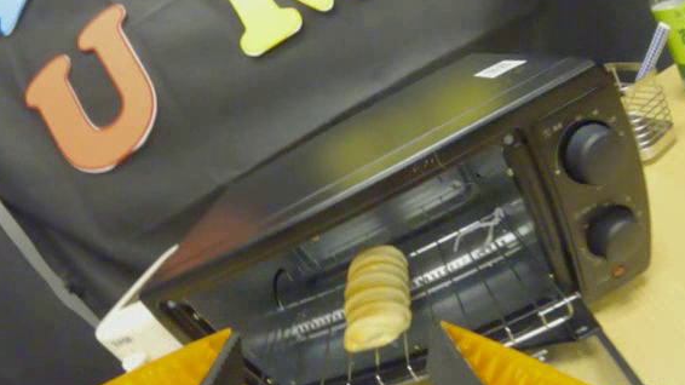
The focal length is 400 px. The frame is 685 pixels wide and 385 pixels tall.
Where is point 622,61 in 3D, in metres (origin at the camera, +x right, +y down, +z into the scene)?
(0.466, -0.248, 0.502)

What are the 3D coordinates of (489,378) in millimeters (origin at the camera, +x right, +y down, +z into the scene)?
(43, 62, 98)

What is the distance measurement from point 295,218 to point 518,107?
0.373 feet

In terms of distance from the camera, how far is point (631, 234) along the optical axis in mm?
158

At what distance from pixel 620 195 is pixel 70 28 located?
86.4 centimetres

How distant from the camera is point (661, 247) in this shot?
0.700 feet

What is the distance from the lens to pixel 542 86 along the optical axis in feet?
0.51

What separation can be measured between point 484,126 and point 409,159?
3.6 centimetres

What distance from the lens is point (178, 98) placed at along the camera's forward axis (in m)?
0.59

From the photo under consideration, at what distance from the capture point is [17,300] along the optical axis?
0.57 meters

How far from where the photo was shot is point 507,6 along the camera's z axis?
49.6 centimetres

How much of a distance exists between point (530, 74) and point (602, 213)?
0.09m

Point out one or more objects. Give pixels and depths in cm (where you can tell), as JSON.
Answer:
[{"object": "wire rack", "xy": [422, 344]}, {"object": "wire holder", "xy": [644, 108]}, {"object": "black toaster oven", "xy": [398, 138]}, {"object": "white box", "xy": [140, 332], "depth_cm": 24.9}]

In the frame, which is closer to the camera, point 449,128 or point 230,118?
point 449,128

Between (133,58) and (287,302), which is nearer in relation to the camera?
(287,302)

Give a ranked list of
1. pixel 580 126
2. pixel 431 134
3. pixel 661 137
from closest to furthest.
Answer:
pixel 580 126 → pixel 431 134 → pixel 661 137

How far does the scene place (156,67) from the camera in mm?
579

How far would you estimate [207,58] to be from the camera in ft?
1.87
